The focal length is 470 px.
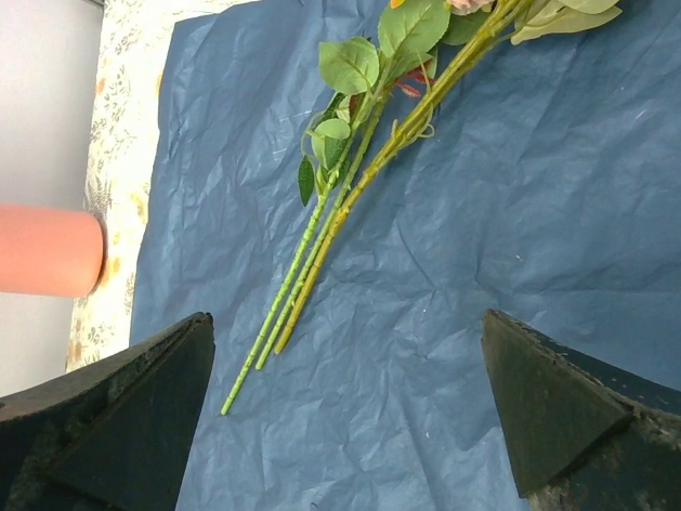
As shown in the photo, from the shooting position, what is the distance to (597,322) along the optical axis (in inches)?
8.32

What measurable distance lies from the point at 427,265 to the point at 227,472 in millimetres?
261

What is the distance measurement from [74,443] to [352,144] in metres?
0.261

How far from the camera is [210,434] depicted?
419mm

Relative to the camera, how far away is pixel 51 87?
767 millimetres

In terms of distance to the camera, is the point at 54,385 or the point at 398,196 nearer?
the point at 54,385

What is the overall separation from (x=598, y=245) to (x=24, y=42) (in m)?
0.873

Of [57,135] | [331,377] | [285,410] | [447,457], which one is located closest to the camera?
[447,457]

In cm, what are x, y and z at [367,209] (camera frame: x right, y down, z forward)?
(1.8, -3.0, 31.1)

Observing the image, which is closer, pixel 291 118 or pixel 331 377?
pixel 331 377

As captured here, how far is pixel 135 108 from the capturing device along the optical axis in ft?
2.043

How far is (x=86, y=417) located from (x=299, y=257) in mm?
255

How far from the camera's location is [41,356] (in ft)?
2.560

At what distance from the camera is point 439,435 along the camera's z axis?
25.9 centimetres

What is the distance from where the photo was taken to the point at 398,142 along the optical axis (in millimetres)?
271

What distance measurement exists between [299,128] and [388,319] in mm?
173

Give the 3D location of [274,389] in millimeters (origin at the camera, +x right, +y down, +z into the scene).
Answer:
(-52, 105, 366)

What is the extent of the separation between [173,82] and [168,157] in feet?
0.251

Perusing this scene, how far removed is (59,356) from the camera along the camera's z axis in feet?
2.620

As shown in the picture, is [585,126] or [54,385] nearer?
[54,385]

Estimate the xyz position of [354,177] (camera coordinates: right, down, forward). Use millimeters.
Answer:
(9, -52, 311)

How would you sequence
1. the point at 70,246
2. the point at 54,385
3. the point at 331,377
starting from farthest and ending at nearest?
the point at 70,246, the point at 331,377, the point at 54,385

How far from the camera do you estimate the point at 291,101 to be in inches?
14.56
